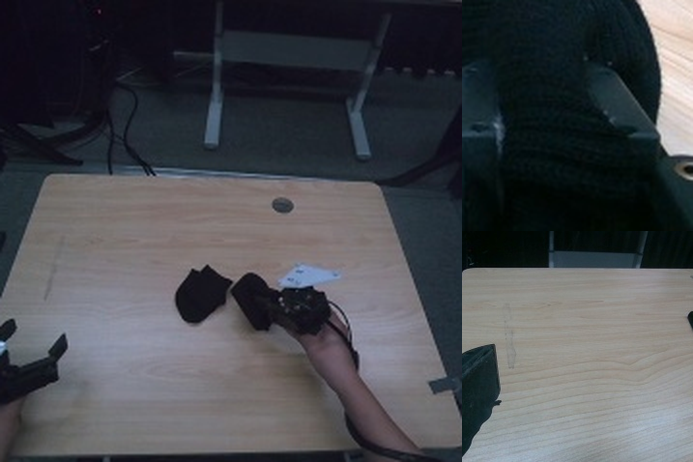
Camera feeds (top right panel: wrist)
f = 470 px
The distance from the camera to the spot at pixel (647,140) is 8 centimeters.
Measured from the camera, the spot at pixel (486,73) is 9 centimeters away.
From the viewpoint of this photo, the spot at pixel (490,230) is 8 centimeters away.
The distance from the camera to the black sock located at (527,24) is 9 centimeters.
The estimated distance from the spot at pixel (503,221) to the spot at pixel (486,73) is 3 centimeters.
